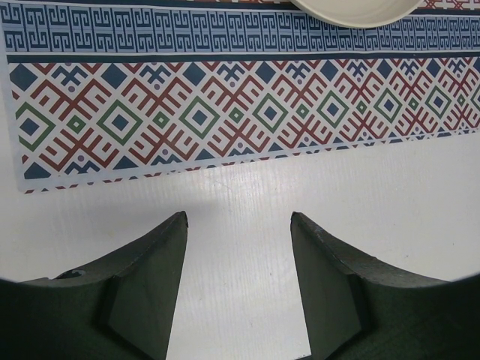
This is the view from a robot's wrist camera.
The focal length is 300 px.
Q1. Does the cream plate at (x=342, y=13) appear on the right-hand side relative to the gripper? (yes/no)
A1. Yes.

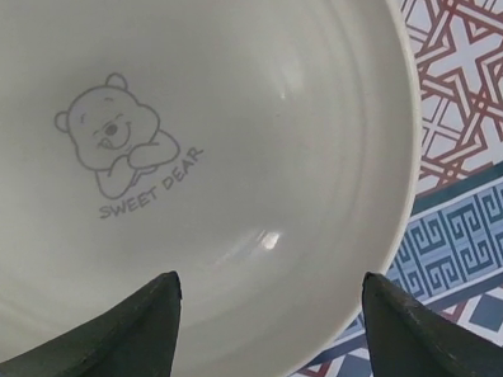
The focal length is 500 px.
Q2. Does the white plate at (x=116, y=98) appear on the right-hand side relative to the gripper? (yes/no)
A2. No.

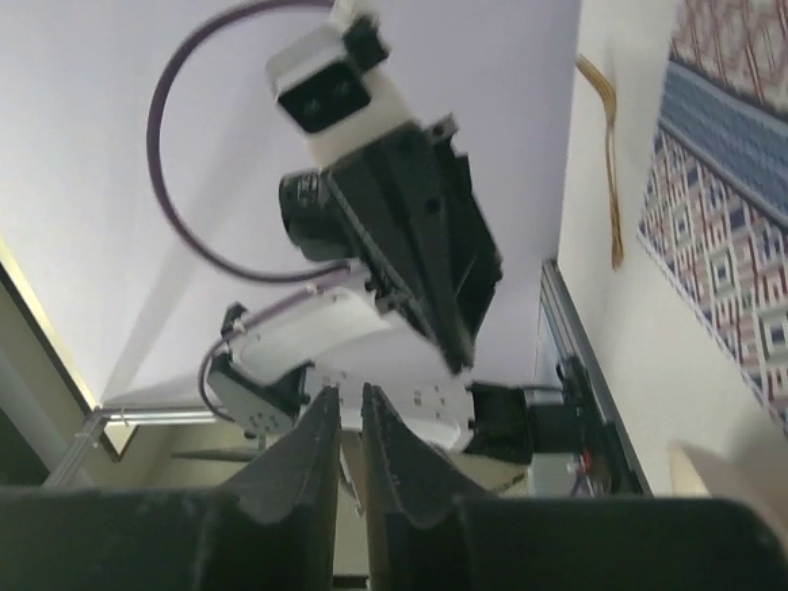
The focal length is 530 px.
Q3. Does the patterned placemat at (x=714, y=223) appear on the right-hand side relative to the gripper? (yes/no)
A3. Yes.

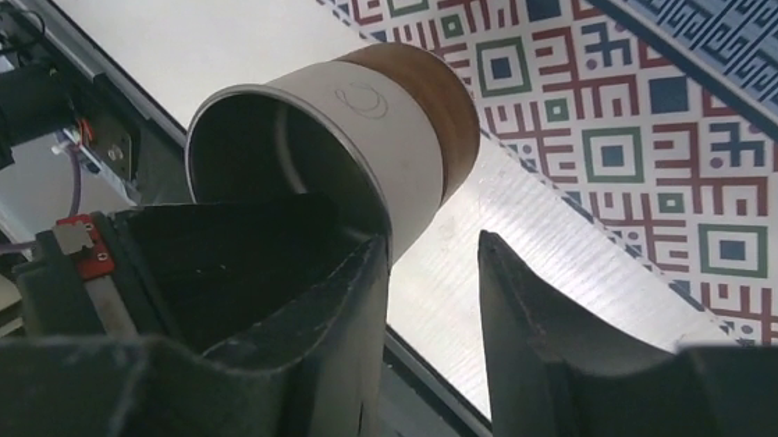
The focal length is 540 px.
Q4. Does the patterned placemat at (x=704, y=199) appear on the right-hand side relative to the gripper? (yes/no)
A4. Yes.

